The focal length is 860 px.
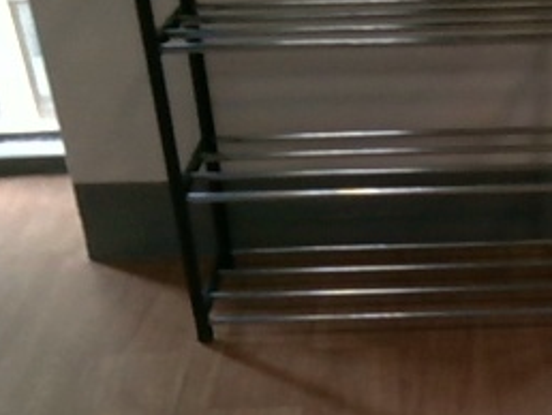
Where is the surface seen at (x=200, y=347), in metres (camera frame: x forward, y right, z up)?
(1.025, -0.088, -0.167)

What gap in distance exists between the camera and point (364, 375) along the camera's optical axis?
3.085ft

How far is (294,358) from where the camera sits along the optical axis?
0.98 m

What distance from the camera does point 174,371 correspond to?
984mm

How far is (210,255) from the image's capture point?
118.9cm

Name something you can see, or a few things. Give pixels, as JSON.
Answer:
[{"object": "rack", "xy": [390, 90]}]

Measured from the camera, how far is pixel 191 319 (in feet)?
3.56

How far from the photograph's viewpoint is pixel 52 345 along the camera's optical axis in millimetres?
1061

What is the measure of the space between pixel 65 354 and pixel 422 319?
425 millimetres

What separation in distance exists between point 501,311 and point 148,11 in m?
0.52

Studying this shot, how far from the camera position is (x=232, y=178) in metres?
1.19

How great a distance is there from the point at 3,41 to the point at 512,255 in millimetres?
971

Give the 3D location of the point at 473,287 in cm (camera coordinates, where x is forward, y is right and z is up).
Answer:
(106.2, 25.1, -10.0)

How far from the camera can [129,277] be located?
119.3cm
